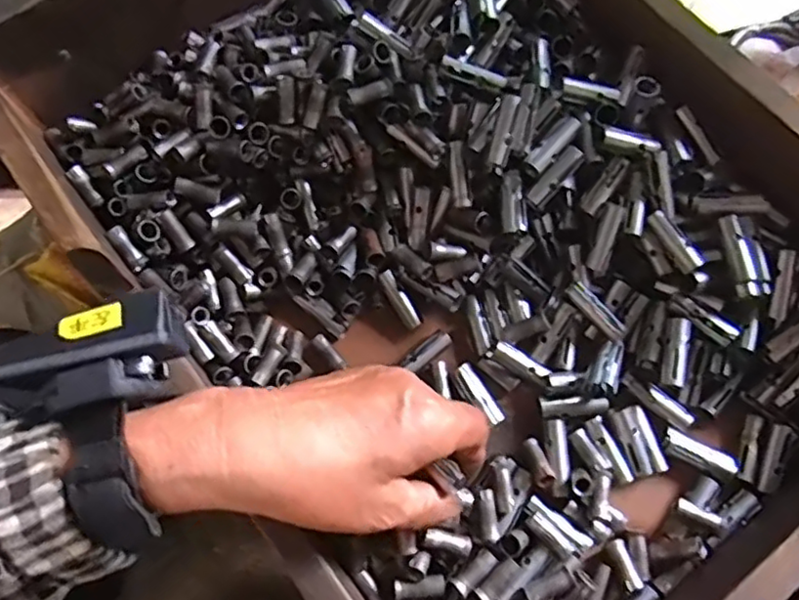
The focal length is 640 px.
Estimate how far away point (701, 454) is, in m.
0.34
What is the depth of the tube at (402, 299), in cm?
36.7
